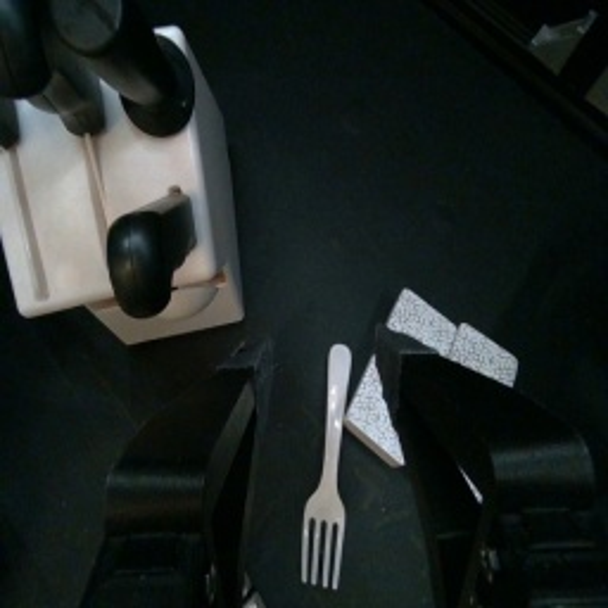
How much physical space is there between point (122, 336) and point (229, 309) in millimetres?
63

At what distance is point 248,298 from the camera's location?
0.814 ft

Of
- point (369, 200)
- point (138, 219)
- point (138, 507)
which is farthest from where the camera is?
point (369, 200)

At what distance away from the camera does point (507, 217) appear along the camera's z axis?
271 millimetres

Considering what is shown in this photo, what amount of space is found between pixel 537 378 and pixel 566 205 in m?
0.109

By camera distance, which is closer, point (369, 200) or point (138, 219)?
point (138, 219)

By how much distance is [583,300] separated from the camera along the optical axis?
0.255 m

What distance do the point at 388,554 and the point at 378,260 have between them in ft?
0.454

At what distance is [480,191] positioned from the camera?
0.276 meters

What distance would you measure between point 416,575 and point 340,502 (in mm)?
51

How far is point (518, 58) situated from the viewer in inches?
12.05

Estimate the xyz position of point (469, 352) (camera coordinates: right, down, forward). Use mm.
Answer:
(102, 22, 230)

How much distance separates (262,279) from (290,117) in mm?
105

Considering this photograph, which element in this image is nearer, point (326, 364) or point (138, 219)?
point (138, 219)

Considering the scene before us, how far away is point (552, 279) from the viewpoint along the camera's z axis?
259mm

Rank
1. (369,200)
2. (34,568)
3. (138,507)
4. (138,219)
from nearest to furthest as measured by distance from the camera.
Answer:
(138,507), (138,219), (34,568), (369,200)

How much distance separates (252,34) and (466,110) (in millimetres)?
183

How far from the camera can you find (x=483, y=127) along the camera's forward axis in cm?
29.3

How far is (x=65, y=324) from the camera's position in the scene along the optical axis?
0.240m

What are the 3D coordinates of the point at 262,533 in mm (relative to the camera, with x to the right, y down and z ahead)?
(-23, 97, 210)

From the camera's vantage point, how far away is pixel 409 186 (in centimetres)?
27.6

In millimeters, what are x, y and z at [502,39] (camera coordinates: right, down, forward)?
(166, -166, 308)

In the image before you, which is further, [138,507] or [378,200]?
[378,200]
